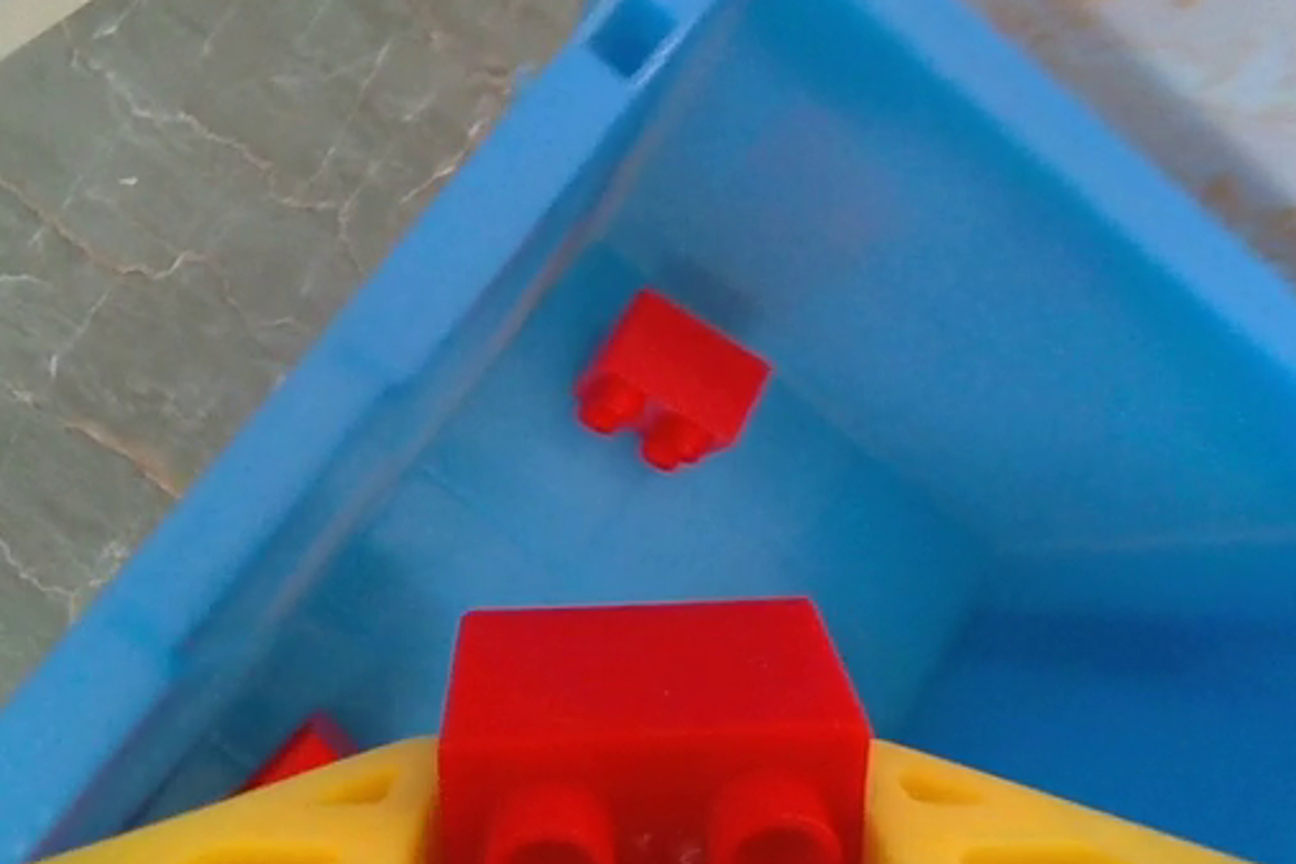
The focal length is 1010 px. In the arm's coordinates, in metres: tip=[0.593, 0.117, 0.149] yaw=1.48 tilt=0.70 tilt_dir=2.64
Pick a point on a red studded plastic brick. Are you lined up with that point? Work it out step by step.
Red studded plastic brick: at (650, 681)
Where the gripper would land, going straight down: (644, 786)
Offset right in the image ~ -0.004 m
Offset up in the image ~ 0.011 m
Image right, in the arm's axes = (cos(yaw), sin(yaw)) = (cos(1.48), sin(1.48)) = (0.091, 0.996)
Image up, in the arm's axes = (-sin(yaw), cos(yaw)) = (-0.996, 0.091)
Move = offset right * image right + offset up * image up = -0.004 * (0.091, 0.996) + 0.011 * (-0.996, 0.091) = (-0.011, -0.003) m
New position = tip + move = (0.593, 0.117) + (-0.011, -0.003) = (0.582, 0.114) m
Length of the move = sqrt((-0.011)**2 + (-0.003)**2) = 0.011 m
Lined up (within 0.02 m)? 0.011 < 0.02, so yes
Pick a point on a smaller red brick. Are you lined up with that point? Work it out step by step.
Smaller red brick: at (671, 382)
Where the gripper would land, going straight down: (644, 786)
Offset right in the image ~ 0.035 m
Offset up in the image ~ 0.059 m
Image right, in the arm's axes = (cos(yaw), sin(yaw)) = (cos(1.48), sin(1.48)) = (0.091, 0.996)
Image up, in the arm's axes = (-sin(yaw), cos(yaw)) = (-0.996, 0.091)
Move = offset right * image right + offset up * image up = 0.035 * (0.091, 0.996) + 0.059 * (-0.996, 0.091) = (-0.056, 0.040) m
New position = tip + move = (0.593, 0.117) + (-0.056, 0.040) = (0.537, 0.157) m
Length of the move = sqrt((-0.056)**2 + 0.040**2) = 0.069 m
Lined up (within 0.02 m)? 0.069 >= 0.02, so no
